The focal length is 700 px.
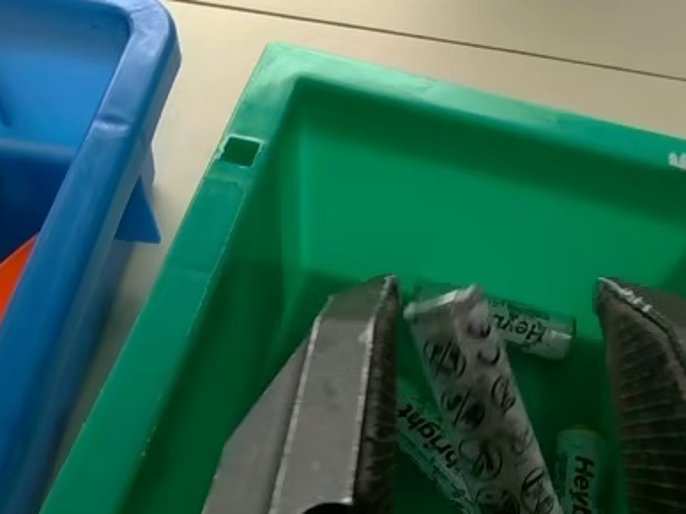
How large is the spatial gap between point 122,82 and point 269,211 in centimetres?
4.9

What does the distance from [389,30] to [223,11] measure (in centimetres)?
7.2

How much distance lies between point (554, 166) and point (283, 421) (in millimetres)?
122

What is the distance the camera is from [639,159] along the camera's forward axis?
0.161m

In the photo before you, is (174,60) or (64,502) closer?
(64,502)

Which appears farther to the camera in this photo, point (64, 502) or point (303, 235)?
point (303, 235)

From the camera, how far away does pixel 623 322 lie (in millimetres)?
85

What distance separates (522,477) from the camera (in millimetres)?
141

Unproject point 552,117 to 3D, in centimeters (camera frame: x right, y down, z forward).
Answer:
(5.0, -3.4, 16.5)

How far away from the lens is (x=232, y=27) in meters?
0.294

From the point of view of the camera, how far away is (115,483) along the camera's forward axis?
0.117m

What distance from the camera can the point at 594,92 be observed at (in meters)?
0.297

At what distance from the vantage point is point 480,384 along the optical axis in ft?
0.434

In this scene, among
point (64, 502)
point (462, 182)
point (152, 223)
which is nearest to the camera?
point (64, 502)

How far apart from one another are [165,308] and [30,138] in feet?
0.429

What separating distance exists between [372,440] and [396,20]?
27.6cm

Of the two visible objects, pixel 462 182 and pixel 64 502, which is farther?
pixel 462 182

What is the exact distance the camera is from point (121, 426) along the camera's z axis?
0.402ft

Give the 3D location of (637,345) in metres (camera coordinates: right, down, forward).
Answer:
(0.034, 0.010, 0.079)

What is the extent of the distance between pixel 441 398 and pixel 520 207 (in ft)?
0.208

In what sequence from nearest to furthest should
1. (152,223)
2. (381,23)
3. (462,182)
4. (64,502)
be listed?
(64,502), (462,182), (152,223), (381,23)

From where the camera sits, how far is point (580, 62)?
0.307 metres

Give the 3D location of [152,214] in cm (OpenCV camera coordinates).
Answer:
(-5.7, -1.3, 21.6)
